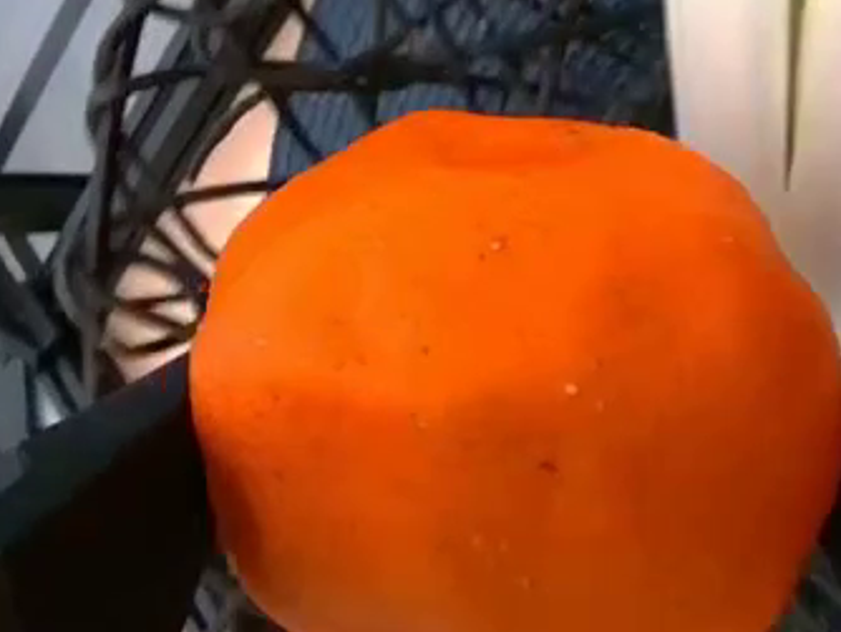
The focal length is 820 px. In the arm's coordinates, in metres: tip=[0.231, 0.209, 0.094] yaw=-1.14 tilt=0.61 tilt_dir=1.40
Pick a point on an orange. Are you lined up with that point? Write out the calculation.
Orange: pixel (519, 394)
Where the gripper would land if lowered vertically: (510, 392)
Error right in the image ~ 0.016 m
Error up in the image ~ 0.007 m
Image right, in the arm's axes = (cos(yaw), sin(yaw)) = (cos(-1.14), sin(-1.14)) = (0.418, -0.909)
Image up, in the arm's axes = (-sin(yaw), cos(yaw)) = (0.909, 0.418)
Move = error right * image right + error up * image up = 0.016 * (0.418, -0.909) + 0.007 * (0.909, 0.418) = (0.013, -0.012) m
New position = tip + move = (0.231, 0.209) + (0.013, -0.012) = (0.244, 0.197) m
Length of the move = sqrt(0.013**2 + (-0.012)**2) = 0.018 m
Lined up (within 0.02 m)? 0.018 < 0.02, so yes
